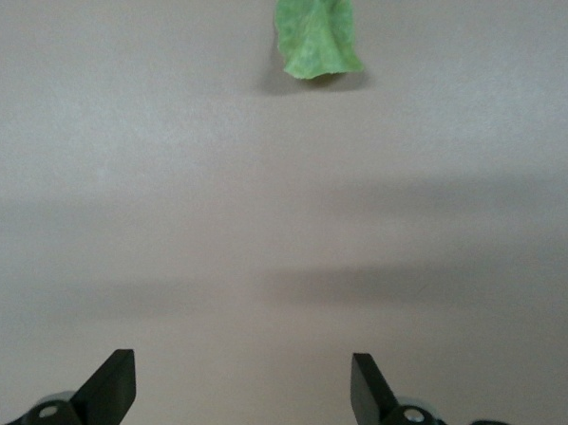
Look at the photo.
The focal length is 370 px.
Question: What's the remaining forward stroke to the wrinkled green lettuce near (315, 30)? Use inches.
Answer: Around 5 in forward.

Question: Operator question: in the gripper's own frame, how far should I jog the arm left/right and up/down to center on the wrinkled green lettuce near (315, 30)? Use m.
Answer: Shift 0.04 m to the right and 0.20 m up.

